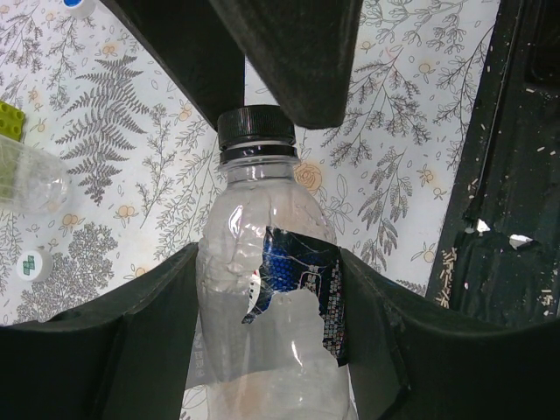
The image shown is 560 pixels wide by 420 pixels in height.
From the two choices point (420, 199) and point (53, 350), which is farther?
point (420, 199)

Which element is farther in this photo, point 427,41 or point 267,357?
point 427,41

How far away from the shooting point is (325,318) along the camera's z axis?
11.2 cm

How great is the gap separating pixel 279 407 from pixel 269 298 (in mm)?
34

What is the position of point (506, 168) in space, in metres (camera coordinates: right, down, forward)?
(0.184, -0.035, 0.268)

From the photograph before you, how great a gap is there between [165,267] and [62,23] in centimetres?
40.0

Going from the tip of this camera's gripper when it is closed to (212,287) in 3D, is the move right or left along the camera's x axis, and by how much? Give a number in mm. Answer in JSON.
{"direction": "left", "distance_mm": 19}

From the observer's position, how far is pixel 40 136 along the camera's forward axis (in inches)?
13.89

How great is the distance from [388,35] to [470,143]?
0.119m

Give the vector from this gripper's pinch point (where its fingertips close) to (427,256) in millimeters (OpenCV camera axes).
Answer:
(120, 15, 113)

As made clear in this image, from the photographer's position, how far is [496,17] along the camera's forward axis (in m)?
0.288

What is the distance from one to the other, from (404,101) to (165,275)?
0.258m

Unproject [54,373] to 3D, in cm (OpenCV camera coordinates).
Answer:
(-3.4, 2.5, 5.3)

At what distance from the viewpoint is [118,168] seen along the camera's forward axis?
0.328 meters

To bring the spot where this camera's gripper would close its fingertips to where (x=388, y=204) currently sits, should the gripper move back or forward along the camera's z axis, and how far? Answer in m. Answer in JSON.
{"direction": "forward", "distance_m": 0.126}

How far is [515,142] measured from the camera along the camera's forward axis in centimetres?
26.9

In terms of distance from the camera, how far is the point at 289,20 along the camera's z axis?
2.78 inches

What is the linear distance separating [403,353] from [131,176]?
305mm

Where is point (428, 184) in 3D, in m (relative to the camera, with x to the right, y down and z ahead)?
(0.124, -0.023, 0.272)

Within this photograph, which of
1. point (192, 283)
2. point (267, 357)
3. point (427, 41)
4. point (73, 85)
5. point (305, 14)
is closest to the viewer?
point (305, 14)

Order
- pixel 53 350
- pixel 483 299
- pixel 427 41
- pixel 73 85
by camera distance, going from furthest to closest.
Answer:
1. pixel 73 85
2. pixel 427 41
3. pixel 483 299
4. pixel 53 350

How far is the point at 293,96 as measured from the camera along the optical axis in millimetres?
77

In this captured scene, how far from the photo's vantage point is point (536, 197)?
0.259m

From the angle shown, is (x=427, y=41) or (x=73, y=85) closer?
(x=427, y=41)

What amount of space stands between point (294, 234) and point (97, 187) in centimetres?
28.3

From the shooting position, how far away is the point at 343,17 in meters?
0.075

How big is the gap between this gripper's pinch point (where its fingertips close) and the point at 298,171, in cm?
15.6
